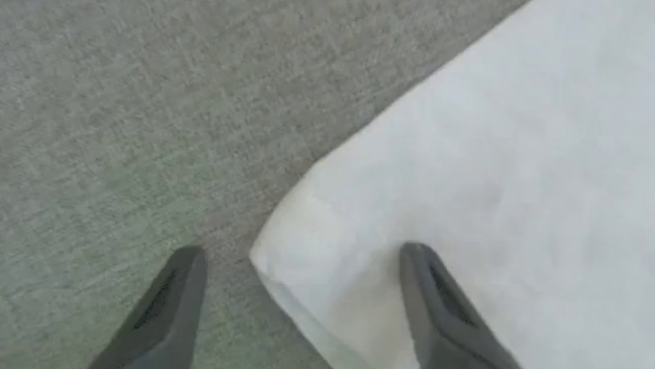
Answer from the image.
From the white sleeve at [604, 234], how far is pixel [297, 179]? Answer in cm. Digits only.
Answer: 6.5
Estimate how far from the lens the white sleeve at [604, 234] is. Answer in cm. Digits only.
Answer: 10.7
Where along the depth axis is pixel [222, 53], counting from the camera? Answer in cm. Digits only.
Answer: 9.9
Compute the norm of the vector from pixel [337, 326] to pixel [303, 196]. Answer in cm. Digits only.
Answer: 2.8
